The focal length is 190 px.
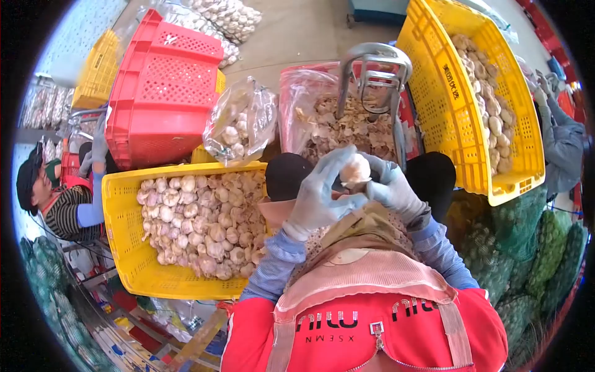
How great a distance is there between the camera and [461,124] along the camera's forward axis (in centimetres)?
32.5

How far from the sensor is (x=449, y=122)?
0.367 m

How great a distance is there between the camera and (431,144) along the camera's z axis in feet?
1.634

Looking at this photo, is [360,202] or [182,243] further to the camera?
[182,243]

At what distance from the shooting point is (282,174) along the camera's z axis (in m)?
0.430

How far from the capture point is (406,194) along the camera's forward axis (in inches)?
12.11

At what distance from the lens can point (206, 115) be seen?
1.498 ft

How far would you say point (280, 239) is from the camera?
331 millimetres

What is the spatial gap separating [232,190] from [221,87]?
0.607m

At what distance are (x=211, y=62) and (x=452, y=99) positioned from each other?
692 mm

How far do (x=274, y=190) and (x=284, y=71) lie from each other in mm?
425

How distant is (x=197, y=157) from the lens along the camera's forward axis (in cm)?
64.0

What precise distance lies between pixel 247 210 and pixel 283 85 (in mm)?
438

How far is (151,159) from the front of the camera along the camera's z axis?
55.0cm

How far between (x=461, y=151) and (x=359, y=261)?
354 mm

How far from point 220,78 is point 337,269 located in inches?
39.46

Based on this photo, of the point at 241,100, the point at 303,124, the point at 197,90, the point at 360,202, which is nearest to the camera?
the point at 360,202

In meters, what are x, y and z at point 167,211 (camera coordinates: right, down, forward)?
(-0.474, 0.096, 0.521)

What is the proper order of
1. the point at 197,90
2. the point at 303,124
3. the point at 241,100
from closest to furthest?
the point at 197,90, the point at 241,100, the point at 303,124

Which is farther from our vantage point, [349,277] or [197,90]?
[197,90]

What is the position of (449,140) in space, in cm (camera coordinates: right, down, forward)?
(37.9, -11.5, 38.8)

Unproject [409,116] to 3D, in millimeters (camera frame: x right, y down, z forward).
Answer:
(343, -223, 539)
